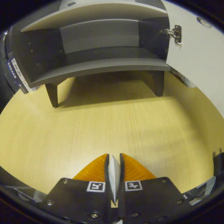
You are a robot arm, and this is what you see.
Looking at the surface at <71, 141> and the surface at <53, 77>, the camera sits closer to the surface at <53, 77>.
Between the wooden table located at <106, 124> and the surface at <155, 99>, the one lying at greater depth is the surface at <155, 99>.
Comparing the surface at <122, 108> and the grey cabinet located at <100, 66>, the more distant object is the surface at <122, 108>.
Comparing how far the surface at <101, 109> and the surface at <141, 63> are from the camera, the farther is the surface at <101, 109>.
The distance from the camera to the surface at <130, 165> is 10.8 cm.
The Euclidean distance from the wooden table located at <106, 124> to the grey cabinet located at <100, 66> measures 14.7 cm.
